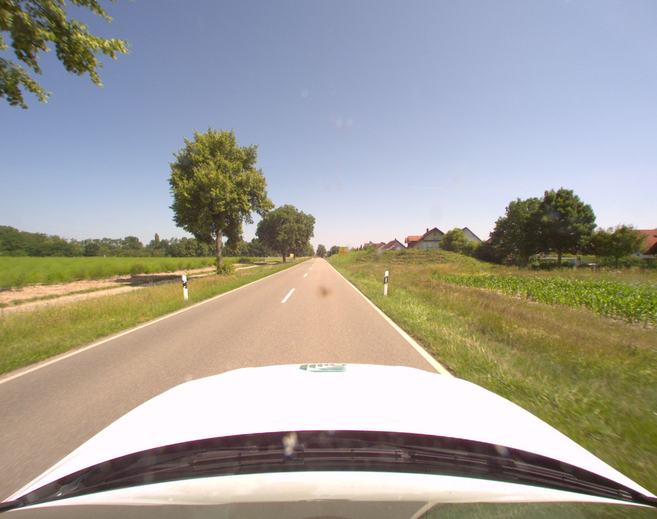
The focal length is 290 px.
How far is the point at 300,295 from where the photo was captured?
36.2 feet

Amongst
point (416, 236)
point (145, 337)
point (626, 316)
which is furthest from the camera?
point (416, 236)

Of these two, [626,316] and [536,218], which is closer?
[626,316]

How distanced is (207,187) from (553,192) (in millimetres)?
44128

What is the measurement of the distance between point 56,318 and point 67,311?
0.94 meters

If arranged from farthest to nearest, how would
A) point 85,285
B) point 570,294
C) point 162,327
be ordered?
point 85,285 > point 570,294 > point 162,327

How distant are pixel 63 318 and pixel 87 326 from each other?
6.60ft

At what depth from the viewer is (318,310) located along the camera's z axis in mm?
8046

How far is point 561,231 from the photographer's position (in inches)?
1484

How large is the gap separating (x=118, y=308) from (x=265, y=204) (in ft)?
46.7

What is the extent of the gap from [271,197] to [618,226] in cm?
4200

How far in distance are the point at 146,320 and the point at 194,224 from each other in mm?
13769

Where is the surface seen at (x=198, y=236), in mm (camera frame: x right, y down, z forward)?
(-10213, -1756, 22224)

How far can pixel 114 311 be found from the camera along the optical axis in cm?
869

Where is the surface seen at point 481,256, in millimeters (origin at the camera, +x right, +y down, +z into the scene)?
(27369, -498, 53288)

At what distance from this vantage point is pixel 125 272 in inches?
958

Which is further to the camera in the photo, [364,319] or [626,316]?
[626,316]

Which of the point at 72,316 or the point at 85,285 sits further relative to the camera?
the point at 85,285

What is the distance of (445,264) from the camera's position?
38015mm

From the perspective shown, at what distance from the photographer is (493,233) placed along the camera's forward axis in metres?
50.5

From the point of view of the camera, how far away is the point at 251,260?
209 ft

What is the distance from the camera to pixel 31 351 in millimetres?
4386

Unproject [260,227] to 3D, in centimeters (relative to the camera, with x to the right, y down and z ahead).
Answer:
(-1366, -636, 5709)
